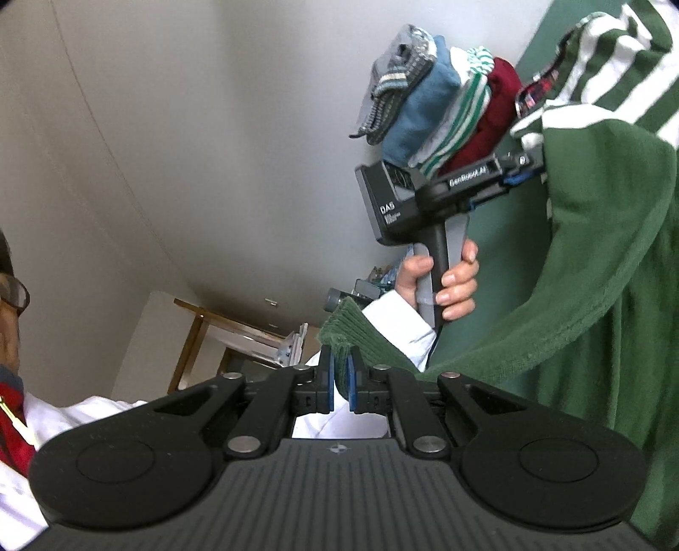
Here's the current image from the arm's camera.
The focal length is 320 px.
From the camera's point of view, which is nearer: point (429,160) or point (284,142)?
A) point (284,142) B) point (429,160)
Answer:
B) point (429,160)
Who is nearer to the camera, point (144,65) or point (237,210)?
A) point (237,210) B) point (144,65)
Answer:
B) point (144,65)
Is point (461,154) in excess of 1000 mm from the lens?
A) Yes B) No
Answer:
B) No
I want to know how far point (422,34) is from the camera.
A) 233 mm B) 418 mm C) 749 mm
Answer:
B) 418 mm
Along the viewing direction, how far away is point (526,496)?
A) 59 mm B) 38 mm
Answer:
B) 38 mm
